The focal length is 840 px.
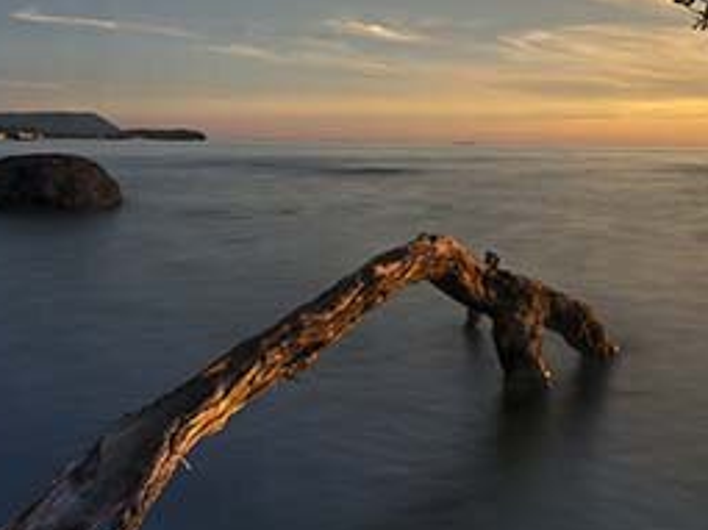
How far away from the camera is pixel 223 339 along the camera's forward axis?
11.9 metres

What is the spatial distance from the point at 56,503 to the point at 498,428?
167 inches

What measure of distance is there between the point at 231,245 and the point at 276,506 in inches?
663

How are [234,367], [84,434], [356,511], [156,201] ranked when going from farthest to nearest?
1. [156,201]
2. [84,434]
3. [356,511]
4. [234,367]

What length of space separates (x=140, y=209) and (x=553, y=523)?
1113 inches

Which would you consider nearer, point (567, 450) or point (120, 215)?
point (567, 450)

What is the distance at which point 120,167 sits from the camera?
71.6 meters

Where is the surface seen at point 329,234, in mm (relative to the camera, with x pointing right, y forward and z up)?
(-599, 25668, 1018)

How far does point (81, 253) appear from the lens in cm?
2006

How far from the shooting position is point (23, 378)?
31.8 ft

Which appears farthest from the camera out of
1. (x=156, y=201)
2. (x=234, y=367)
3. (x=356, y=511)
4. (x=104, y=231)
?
(x=156, y=201)

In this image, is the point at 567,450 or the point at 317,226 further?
the point at 317,226

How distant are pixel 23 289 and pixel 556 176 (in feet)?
195

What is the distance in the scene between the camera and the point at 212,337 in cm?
1206

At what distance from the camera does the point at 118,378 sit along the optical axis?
32.1 feet

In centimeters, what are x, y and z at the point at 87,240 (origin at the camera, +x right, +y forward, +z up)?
(-669, 2262, 77)

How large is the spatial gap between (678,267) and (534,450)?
12.7 m

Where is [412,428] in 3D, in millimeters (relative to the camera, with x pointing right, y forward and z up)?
(563, 7519, -1401)

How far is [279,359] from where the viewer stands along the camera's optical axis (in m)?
5.29

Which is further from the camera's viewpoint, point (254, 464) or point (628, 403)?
point (628, 403)

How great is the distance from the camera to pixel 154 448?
425cm

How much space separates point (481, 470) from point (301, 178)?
53454 millimetres

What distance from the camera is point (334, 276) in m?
17.7
